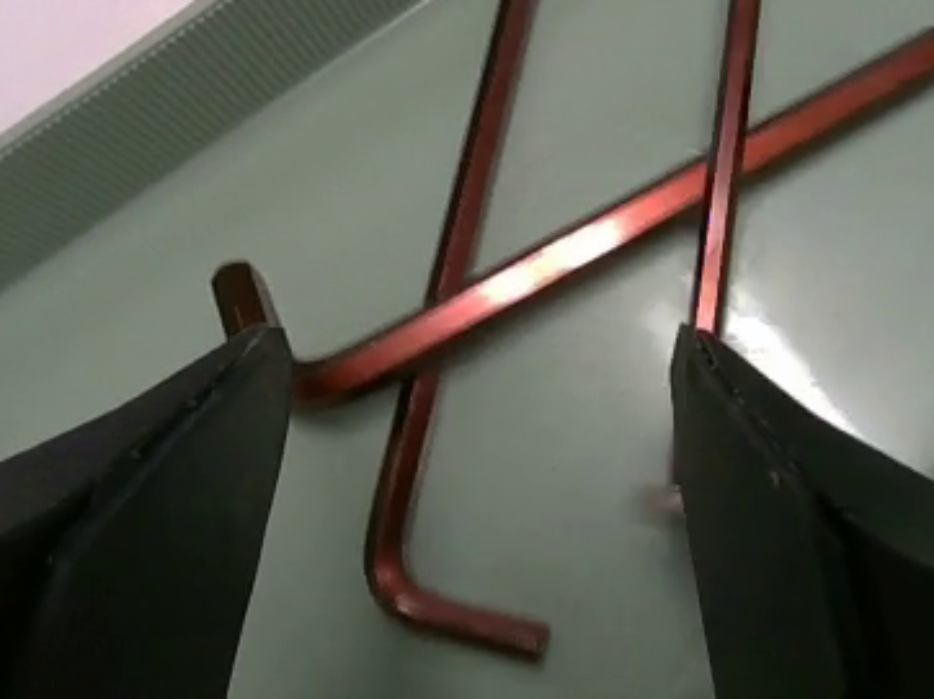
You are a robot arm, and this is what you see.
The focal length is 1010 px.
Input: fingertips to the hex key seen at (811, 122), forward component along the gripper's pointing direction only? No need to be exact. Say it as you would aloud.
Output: seven centimetres
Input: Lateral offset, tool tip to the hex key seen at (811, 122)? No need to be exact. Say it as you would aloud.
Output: right: seven centimetres
